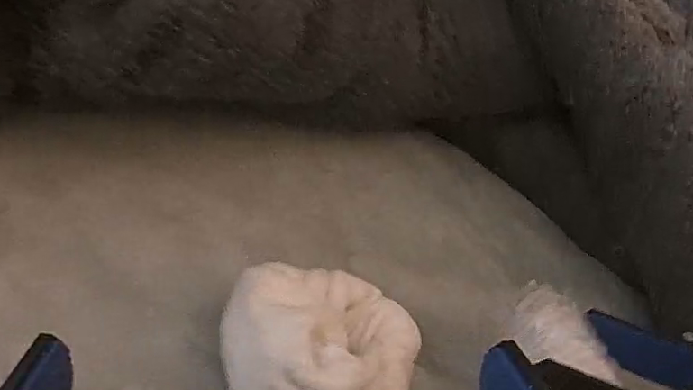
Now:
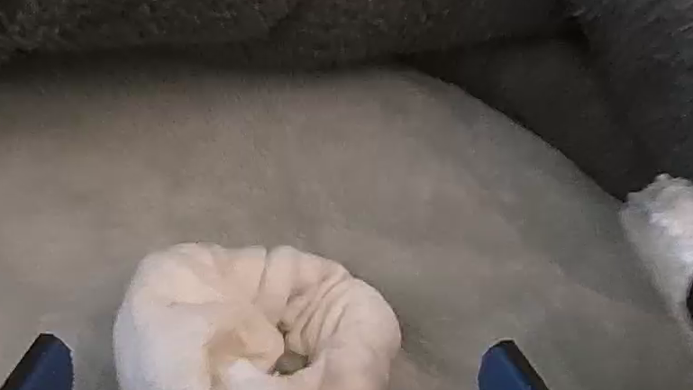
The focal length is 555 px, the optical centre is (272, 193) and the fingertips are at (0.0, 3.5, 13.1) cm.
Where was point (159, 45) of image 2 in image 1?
[240, 100]
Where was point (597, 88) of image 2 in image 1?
[578, 163]
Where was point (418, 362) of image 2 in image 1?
[427, 367]
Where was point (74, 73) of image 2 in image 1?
[160, 111]
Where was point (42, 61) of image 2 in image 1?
[135, 96]
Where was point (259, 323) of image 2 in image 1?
[335, 322]
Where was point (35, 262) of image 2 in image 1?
[136, 267]
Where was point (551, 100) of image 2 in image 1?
[540, 169]
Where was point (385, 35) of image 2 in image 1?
[412, 106]
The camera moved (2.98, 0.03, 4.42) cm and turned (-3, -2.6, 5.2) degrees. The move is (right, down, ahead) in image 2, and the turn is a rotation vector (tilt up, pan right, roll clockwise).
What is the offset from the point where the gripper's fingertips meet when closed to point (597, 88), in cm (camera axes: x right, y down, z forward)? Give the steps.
Same point in image 1: (578, 163)
Lens distortion: too large to triangulate
Depth ≈ 21.1 cm
Right of the camera ≈ 14.3 cm
Down from the camera ≈ -4.6 cm
Offset = (right, down, depth) − fingertips = (14.3, -4.6, 21.1) − (0.0, 3.5, 13.1) = (14.3, -8.1, 8.0) cm
Is that point where the fingertips would close? no
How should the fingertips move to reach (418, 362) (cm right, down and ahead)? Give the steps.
Same point in image 1: (427, 367)
Lens distortion: too large to triangulate
Depth ≈ 14.3 cm
Right of the camera ≈ 4.0 cm
Down from the camera ≈ 4.6 cm
Offset = (right, down, depth) − fingertips = (4.0, 4.6, 14.3) − (0.0, 3.5, 13.1) = (4.0, 1.1, 1.2) cm
Is that point where the fingertips would close? maybe
